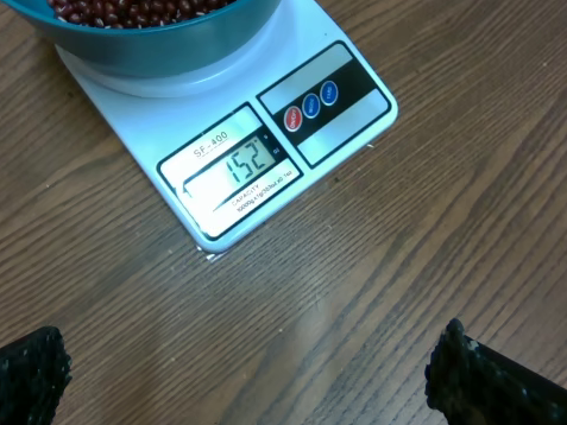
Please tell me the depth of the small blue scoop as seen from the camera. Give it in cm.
This image doesn't seem to have a small blue scoop in it.
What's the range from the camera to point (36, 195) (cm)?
22.6 cm.
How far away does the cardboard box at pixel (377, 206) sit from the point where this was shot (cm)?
I can't find the cardboard box in this picture.
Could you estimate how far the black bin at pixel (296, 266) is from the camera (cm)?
This image doesn't seem to have a black bin in it.
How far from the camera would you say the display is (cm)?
Estimated at 22.5 cm.
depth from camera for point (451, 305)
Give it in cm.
Maybe 23.8 cm.
